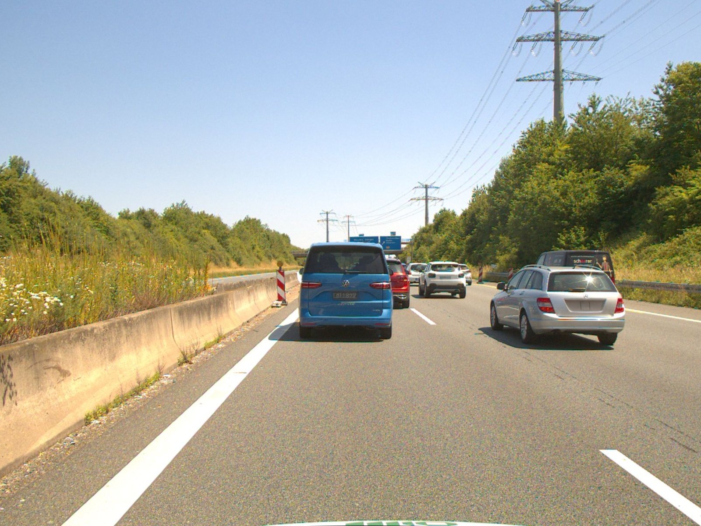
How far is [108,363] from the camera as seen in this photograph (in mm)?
7685

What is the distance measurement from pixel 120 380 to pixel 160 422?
1.32 metres

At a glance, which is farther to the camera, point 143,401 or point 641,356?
point 641,356

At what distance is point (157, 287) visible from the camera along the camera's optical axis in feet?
40.2

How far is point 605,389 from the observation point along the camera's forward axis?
8.54 m

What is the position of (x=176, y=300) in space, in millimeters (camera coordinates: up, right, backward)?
(-611, -2935, -11985)

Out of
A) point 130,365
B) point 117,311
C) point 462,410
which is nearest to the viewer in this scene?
point 462,410

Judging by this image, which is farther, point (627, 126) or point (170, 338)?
point (627, 126)

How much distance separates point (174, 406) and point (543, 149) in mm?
70195

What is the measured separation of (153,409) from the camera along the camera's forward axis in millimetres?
7309

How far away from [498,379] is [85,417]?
505cm

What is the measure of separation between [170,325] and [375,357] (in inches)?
128

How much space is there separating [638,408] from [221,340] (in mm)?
8105

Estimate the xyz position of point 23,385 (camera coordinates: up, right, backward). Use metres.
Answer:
(-0.93, -2.61, -5.70)

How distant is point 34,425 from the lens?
18.4 feet

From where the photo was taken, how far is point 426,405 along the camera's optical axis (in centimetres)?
756

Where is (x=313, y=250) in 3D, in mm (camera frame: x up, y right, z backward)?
(241, -733, -13931)

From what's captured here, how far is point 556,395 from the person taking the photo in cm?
820

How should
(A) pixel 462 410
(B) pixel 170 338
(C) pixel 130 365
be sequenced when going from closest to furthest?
(A) pixel 462 410 < (C) pixel 130 365 < (B) pixel 170 338

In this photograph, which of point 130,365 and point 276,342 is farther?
point 276,342

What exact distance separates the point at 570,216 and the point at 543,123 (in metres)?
26.4

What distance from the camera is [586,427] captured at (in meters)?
6.64

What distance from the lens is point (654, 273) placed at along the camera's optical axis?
30.8 m
